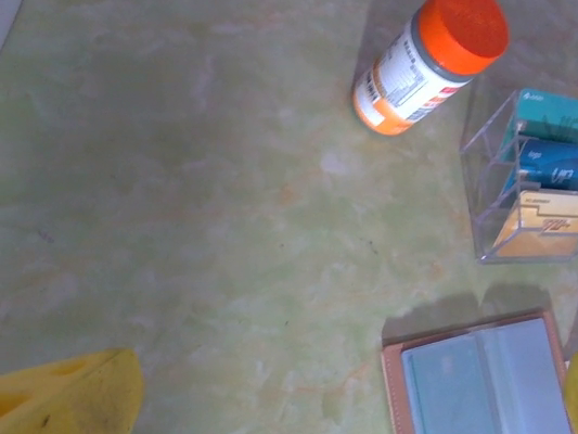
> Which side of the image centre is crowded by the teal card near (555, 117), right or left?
Right
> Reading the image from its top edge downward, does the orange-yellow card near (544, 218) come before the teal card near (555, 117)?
No
